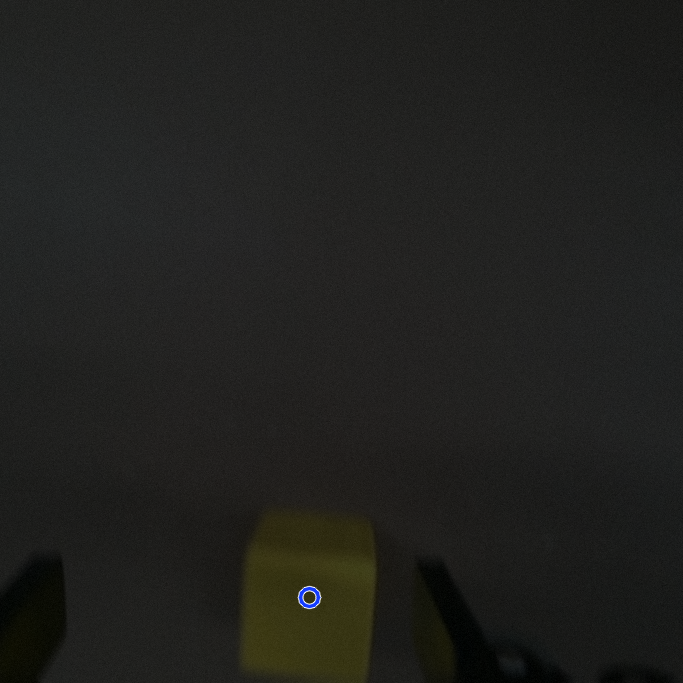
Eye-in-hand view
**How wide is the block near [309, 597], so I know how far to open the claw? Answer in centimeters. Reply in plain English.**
My estimate is 5.0 cm.

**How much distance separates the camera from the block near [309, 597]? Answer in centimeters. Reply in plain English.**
Estimated at 21.6 cm.

